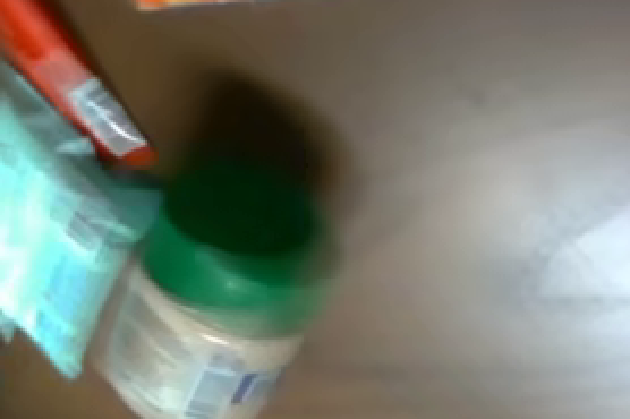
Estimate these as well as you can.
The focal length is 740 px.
The real width of the green lid is roughly 57 mm.
Out of the red packet @ (21,10) and the green lid, the one further from the camera is the red packet.
